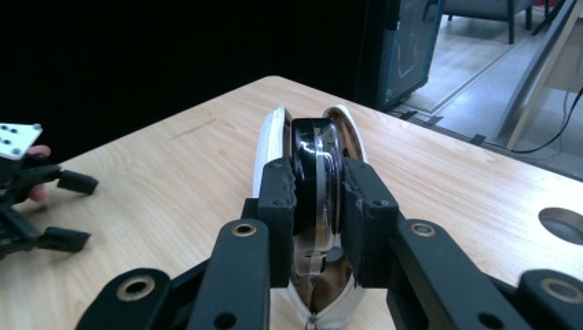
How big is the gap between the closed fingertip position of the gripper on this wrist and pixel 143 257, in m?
0.27

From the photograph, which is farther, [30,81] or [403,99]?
[403,99]

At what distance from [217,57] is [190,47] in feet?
0.39

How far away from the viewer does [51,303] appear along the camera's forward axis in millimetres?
272

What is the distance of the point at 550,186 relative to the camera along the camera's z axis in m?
0.35

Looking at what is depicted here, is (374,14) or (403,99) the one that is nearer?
(374,14)

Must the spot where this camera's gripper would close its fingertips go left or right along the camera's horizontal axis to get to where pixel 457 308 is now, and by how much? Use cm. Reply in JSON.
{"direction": "right", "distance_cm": 1.8}

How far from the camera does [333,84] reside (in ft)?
4.65

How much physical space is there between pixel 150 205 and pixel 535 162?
1587 millimetres

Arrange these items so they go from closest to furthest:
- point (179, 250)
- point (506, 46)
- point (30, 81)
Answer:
point (179, 250)
point (30, 81)
point (506, 46)

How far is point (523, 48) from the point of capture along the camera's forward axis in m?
2.44

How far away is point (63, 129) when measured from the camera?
839 mm

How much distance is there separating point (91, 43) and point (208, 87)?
15.60 inches

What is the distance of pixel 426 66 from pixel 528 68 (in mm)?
573

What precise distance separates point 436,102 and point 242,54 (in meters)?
1.26

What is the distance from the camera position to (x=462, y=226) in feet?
1.01

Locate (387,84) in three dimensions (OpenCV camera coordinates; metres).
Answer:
(0.493, -0.411, 1.528)

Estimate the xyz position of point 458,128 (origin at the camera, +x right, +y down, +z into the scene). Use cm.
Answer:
(90.1, -19.4, 159.7)

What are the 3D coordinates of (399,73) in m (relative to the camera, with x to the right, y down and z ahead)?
(0.588, -0.493, 1.612)

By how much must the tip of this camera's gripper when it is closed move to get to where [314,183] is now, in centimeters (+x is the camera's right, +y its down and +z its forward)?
(-0.2, -0.1, -2.0)

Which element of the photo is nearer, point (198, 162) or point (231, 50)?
point (198, 162)

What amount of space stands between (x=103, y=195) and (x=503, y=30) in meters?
3.61

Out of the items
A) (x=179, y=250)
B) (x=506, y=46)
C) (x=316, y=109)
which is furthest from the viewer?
(x=506, y=46)

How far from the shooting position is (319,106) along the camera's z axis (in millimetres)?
534

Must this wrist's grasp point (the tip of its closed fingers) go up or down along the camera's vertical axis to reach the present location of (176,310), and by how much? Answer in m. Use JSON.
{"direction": "down", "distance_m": 0.023}

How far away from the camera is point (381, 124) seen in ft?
1.55

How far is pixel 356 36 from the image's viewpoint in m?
1.25
